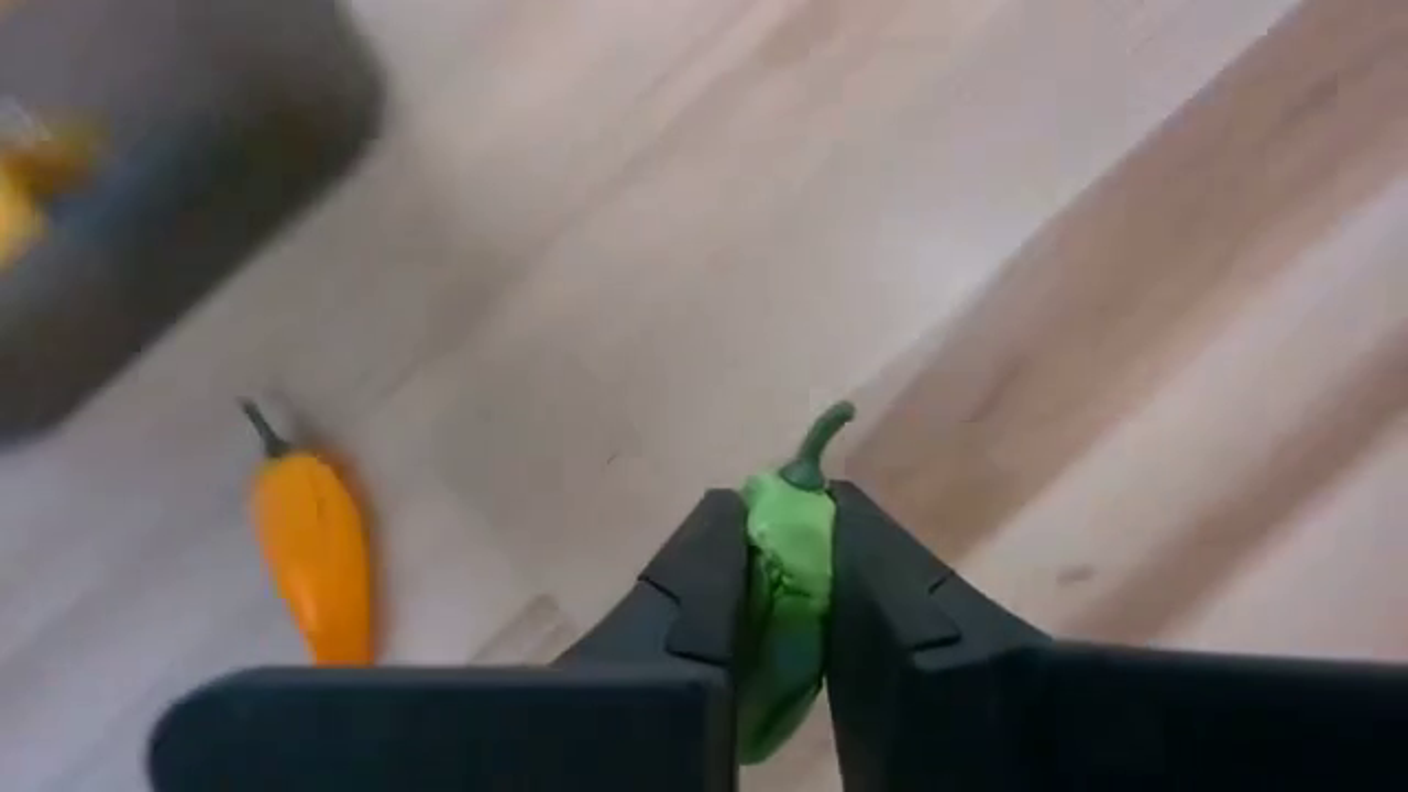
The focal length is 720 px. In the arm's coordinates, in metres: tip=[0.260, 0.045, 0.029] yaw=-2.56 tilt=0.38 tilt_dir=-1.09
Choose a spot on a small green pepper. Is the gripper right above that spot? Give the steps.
Small green pepper: at (786, 557)
Where the gripper would land: (746, 494)
Gap right in the picture ≈ -0.001 m
Gap up in the picture ≈ 0.000 m
Picture right, in the arm's axes = (cos(yaw), sin(yaw)) = (cos(-2.56), sin(-2.56)) = (-0.836, -0.549)
Picture up, in the arm's axes = (-sin(yaw), cos(yaw)) = (0.549, -0.836)
Move = gap right * picture right + gap up * picture up = -0.001 * (-0.836, -0.549) + 0.000 * (0.549, -0.836) = (0.001, 0.001) m
Target = tip + move = (0.260, 0.045) + (0.001, 0.001) = (0.261, 0.046) m
Distance to move = sqrt(0.001^2 + 0.001^2) = 0.001 m
Lined up (within 0.02 m)? 0.001 < 0.02, so yes
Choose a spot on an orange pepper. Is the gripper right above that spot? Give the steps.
Orange pepper: at (313, 548)
Where the gripper would land: (746, 494)
Gap right in the picture ≈ -0.087 m
Gap up in the picture ≈ -0.010 m
Picture right, in the arm's axes = (cos(yaw), sin(yaw)) = (cos(-2.56), sin(-2.56)) = (-0.836, -0.549)
Picture up, in the arm's axes = (-sin(yaw), cos(yaw)) = (0.549, -0.836)
Move = gap right * picture right + gap up * picture up = -0.087 * (-0.836, -0.549) + (-0.010) * (0.549, -0.836) = (0.067, 0.056) m
Target = tip + move = (0.260, 0.045) + (0.067, 0.056) = (0.327, 0.101) m
Distance to move = sqrt(0.067^2 + 0.056^2) = 0.087 m
Lined up (within 0.02 m)? 0.087 >= 0.02, so no
